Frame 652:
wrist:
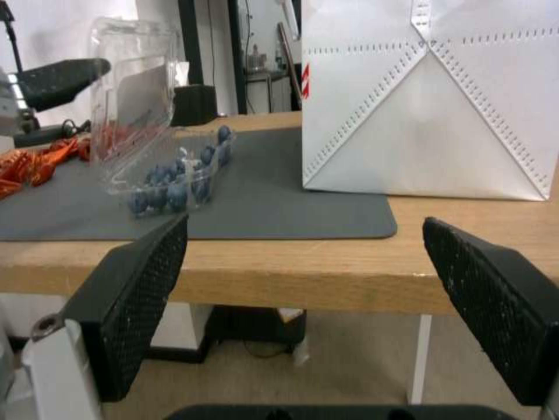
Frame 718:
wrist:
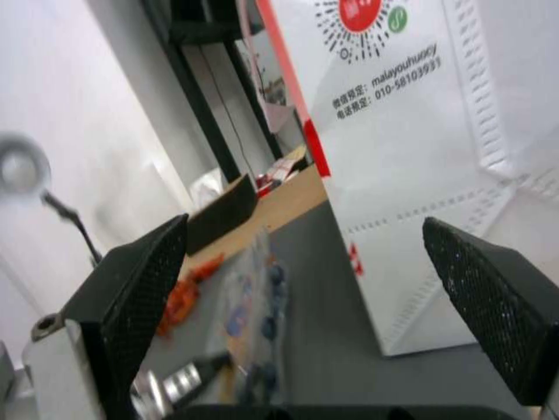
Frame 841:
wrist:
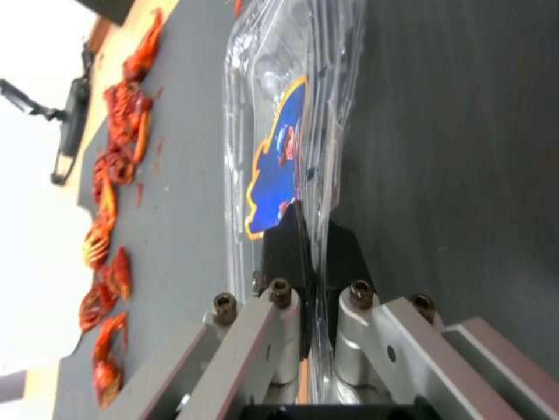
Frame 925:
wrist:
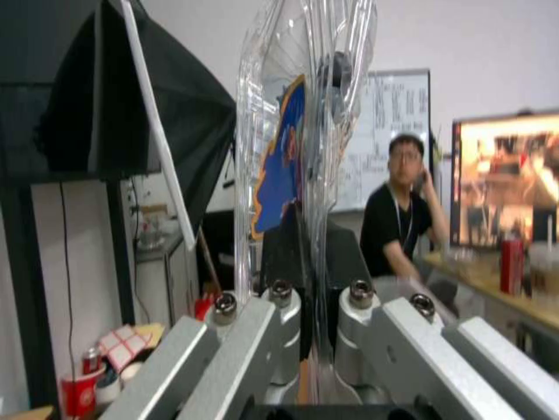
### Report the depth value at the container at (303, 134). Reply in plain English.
The depth is 13.7 centimeters.

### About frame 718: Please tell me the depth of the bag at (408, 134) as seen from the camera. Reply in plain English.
Estimated at 15.5 centimeters.

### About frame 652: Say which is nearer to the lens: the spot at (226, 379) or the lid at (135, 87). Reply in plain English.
It's the lid at (135, 87).

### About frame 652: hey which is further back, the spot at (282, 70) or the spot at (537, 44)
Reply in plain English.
Farther: the spot at (282, 70)

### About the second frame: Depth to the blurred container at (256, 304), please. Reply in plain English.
I'd say 34.5 centimeters.

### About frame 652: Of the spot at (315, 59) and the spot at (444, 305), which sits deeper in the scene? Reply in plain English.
It's the spot at (315, 59).

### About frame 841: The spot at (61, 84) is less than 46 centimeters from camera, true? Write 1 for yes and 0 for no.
0

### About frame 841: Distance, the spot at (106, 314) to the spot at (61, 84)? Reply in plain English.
approx 69.8 centimeters

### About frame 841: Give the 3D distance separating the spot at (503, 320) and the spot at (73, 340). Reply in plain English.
Close to 52.8 centimeters.

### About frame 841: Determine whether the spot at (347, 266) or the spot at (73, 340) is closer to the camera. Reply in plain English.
That's the spot at (347, 266).

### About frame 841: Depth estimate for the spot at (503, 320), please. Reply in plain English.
The spot at (503, 320) sits about 10.8 centimeters away.

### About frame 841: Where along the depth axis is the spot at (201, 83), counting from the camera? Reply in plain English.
About 30.2 centimeters from the camera.

